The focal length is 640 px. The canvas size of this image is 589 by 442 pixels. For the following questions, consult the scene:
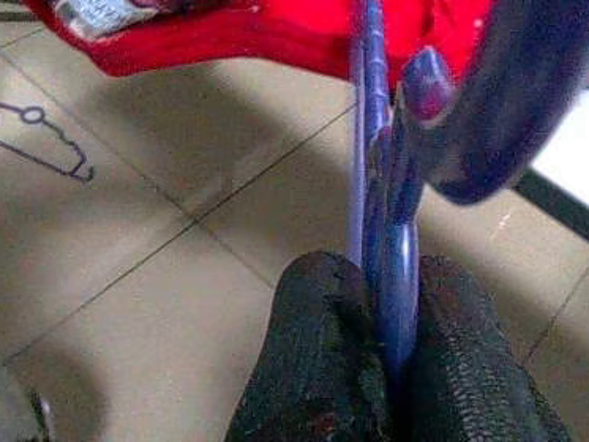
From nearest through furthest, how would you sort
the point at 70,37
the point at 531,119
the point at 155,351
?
1. the point at 531,119
2. the point at 70,37
3. the point at 155,351

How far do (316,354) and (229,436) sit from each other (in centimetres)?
1.2

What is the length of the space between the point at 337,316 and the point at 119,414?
32.27 inches

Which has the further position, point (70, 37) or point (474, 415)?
point (70, 37)

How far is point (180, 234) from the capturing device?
38.75 inches

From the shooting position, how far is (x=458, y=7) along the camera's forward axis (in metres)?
0.23

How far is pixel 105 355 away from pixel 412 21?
0.73m

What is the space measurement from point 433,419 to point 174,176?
1.01 meters

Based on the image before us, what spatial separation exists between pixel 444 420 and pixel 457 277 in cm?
2.4

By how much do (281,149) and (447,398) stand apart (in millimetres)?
1050

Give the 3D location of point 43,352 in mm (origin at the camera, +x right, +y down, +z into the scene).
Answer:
(-332, 175, 857)

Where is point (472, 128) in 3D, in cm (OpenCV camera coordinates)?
(1.5, -0.8, 5.4)

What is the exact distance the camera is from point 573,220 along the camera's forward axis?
230 millimetres

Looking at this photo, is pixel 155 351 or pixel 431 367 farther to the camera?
pixel 155 351

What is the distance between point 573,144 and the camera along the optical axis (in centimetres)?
23.9

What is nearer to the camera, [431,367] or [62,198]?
[431,367]

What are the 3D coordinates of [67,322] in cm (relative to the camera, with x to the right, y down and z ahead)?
(-31.0, 13.9, 88.3)

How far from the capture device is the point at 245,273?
37.57 inches

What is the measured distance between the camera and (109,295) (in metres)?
0.91

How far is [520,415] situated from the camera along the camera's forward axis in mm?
59

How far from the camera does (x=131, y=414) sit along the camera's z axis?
82.2 centimetres

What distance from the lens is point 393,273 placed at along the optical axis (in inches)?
2.88

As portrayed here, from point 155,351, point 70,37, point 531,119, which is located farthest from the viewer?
point 155,351
